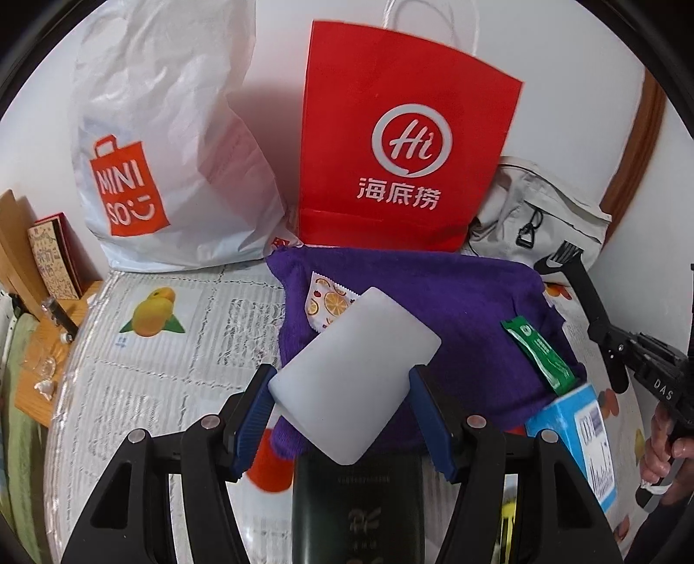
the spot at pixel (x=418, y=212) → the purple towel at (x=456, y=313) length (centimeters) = 12.9
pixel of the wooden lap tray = Can't see any wooden lap tray.
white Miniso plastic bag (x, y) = (x=143, y=174)
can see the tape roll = No.
